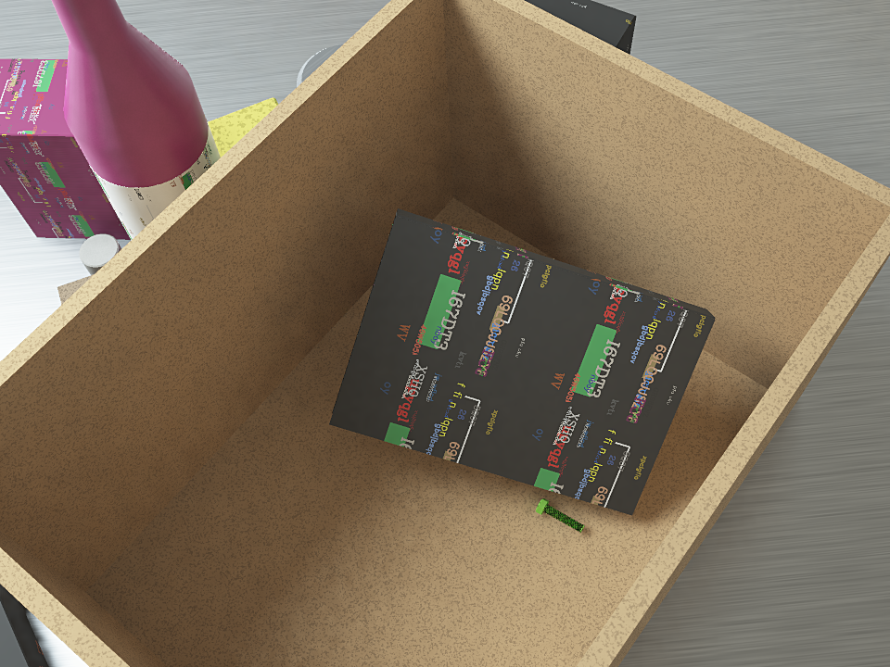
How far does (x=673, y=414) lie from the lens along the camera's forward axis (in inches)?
24.17

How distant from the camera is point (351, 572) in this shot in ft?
2.090

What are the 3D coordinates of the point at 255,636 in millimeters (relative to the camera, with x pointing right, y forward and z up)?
(-116, 620, -186)

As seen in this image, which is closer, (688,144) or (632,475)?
(688,144)

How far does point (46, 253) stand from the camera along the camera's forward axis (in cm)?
76.7

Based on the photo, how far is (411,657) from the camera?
0.611m

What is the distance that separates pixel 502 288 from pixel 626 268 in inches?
5.32

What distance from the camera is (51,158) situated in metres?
0.685

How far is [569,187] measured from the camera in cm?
66.1

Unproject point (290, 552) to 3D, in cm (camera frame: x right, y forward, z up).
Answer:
(-9.8, 64.5, -14.0)

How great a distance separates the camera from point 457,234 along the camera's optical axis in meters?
0.581

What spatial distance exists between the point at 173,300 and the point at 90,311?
0.059 meters

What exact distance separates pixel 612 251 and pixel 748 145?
0.171 m

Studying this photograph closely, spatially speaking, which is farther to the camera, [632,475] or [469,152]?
[469,152]

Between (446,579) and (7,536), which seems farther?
(446,579)

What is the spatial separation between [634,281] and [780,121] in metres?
0.216

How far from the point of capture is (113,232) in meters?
0.761
